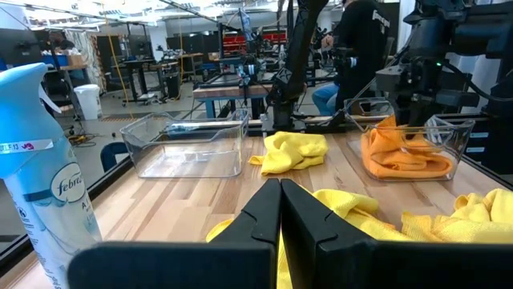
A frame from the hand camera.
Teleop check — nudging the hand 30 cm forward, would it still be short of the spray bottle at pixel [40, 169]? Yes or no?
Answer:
No.
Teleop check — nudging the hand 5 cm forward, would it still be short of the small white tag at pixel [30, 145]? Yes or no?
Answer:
Yes.
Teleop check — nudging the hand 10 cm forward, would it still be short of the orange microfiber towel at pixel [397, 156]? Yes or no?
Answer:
Yes.
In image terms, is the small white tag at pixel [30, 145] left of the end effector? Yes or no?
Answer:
Yes.
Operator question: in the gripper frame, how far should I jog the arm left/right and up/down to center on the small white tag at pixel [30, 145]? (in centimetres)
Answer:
Left 21.5 cm, then down 2.2 cm.
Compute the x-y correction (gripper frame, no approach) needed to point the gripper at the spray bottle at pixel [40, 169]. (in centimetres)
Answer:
Left 21.2 cm, then down 4.6 cm.
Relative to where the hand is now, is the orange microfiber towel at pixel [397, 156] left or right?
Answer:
Right.
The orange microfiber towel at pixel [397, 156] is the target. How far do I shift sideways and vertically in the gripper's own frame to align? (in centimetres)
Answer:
Right 24.8 cm, then down 12.6 cm.
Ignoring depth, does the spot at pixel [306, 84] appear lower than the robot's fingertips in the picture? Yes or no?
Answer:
No.
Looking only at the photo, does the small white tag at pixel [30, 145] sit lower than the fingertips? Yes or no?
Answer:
No.
